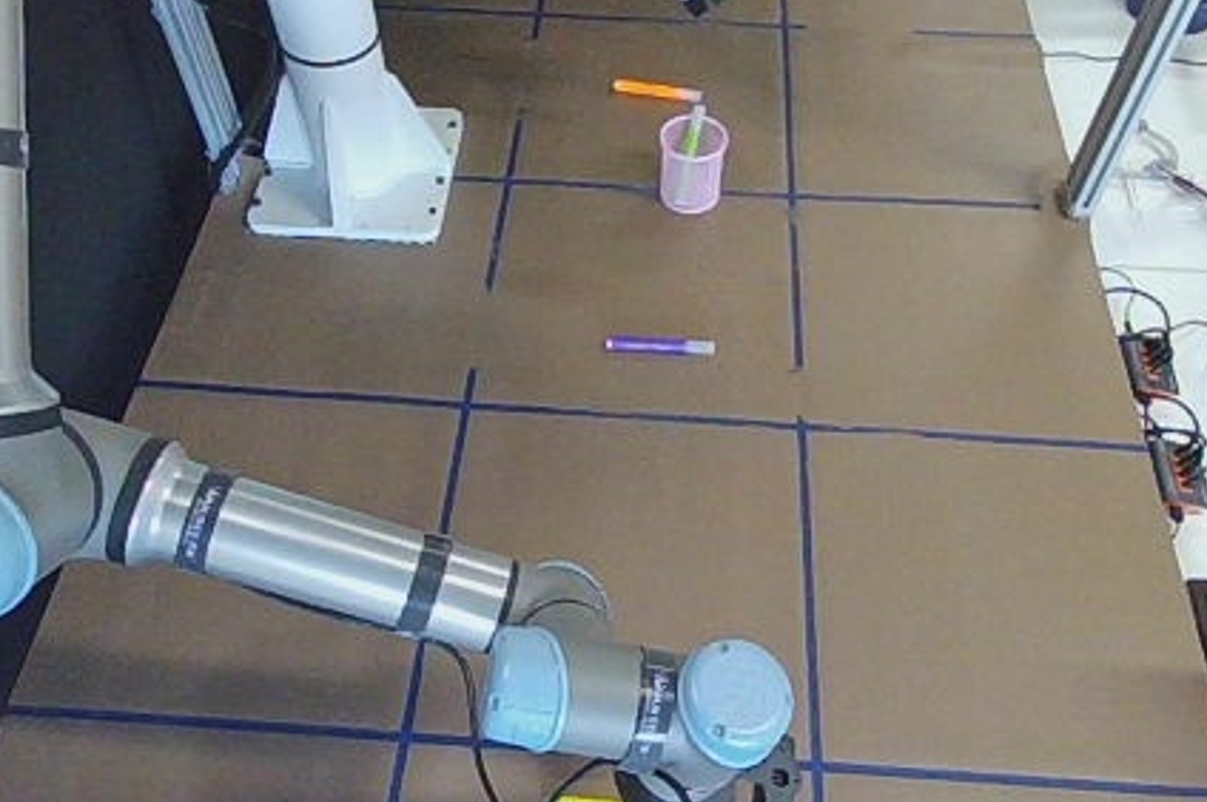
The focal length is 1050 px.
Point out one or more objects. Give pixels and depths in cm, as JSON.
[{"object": "black wrist cable", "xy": [482, 786], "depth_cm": 100.0}, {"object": "pink mesh pen holder", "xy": [690, 166], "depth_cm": 140.8}, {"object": "long metal rod", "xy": [1202, 194], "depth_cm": 159.1}]
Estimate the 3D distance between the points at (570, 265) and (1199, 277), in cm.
90.9
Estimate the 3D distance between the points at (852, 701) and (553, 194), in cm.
79.7
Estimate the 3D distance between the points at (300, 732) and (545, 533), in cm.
32.3
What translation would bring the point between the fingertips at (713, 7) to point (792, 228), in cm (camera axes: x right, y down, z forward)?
12.3, 24.2, 14.4
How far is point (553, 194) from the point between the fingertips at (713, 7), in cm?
32.7
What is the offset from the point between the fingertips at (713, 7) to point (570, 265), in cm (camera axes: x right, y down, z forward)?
-17.8, 29.9, 10.4
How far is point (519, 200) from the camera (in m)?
1.45
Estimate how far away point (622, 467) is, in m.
1.20
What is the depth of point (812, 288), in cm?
136.5
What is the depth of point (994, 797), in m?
0.99
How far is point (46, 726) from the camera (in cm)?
102.7
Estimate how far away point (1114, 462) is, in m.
1.21
